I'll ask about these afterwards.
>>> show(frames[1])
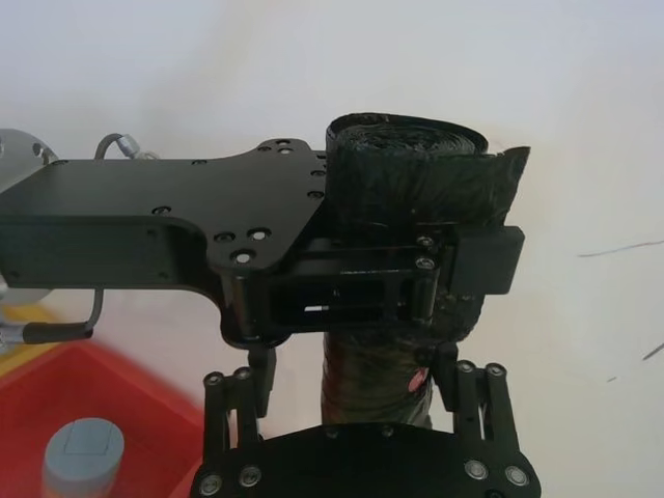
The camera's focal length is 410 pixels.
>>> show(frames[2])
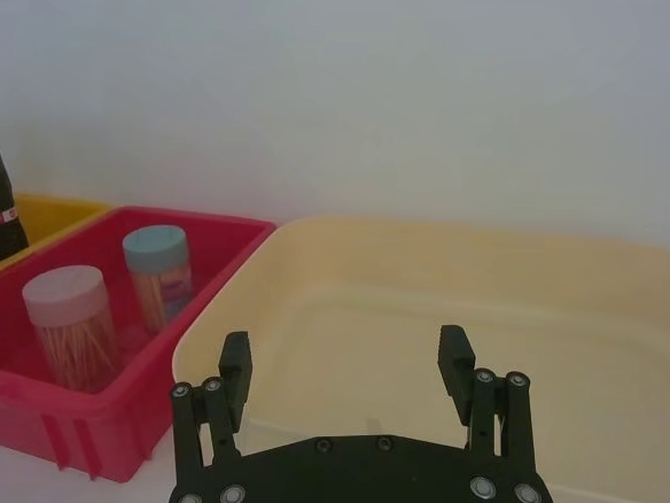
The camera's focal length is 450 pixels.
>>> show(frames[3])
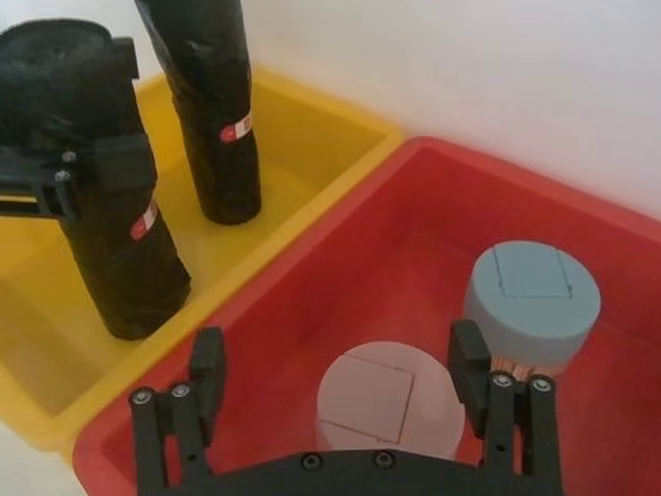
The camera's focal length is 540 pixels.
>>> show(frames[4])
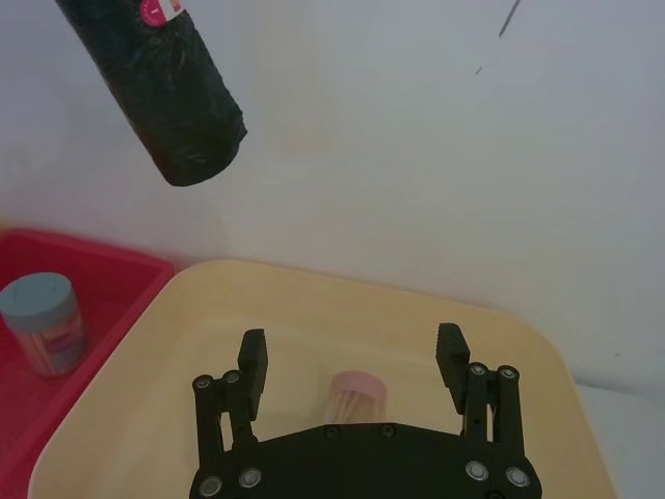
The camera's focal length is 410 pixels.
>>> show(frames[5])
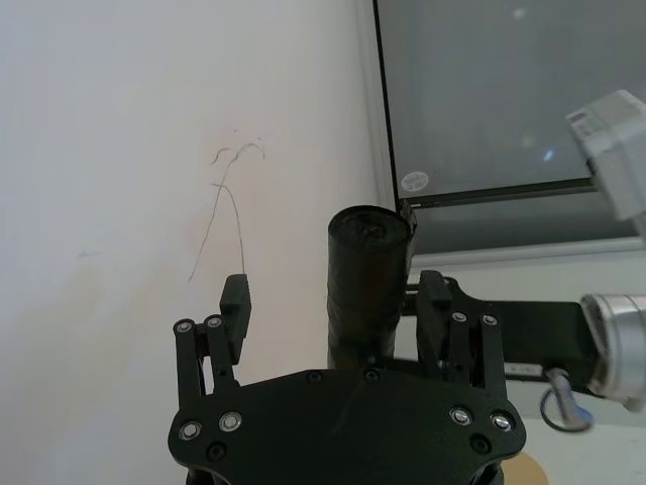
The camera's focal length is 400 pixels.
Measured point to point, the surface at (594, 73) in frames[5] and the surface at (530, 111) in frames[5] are 134 mm apart.
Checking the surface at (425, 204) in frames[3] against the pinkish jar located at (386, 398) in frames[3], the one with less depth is the pinkish jar located at (386, 398) in frames[3].
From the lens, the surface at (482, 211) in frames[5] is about 1008 mm away.
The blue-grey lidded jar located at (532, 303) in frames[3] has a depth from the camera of 202 mm.
